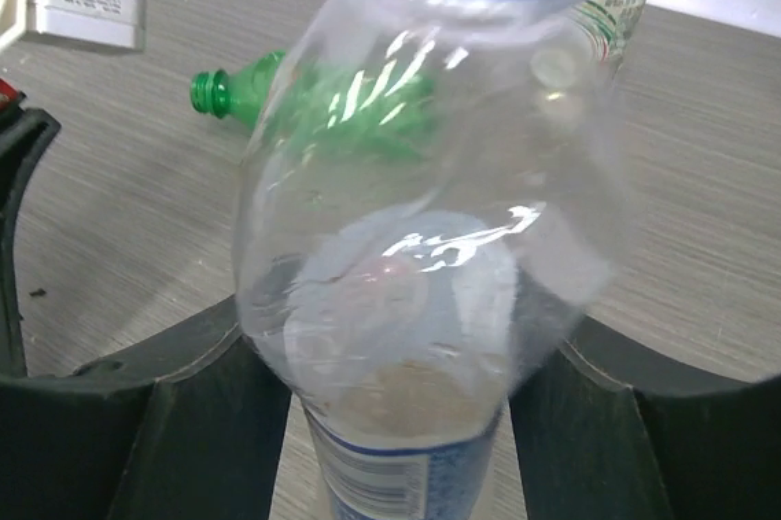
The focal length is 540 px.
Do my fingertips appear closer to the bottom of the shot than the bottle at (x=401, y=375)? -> no
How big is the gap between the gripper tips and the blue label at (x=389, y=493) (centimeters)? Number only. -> 6.1
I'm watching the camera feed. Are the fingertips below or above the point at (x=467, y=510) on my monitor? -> above
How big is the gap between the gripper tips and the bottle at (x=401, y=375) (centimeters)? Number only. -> 6.2
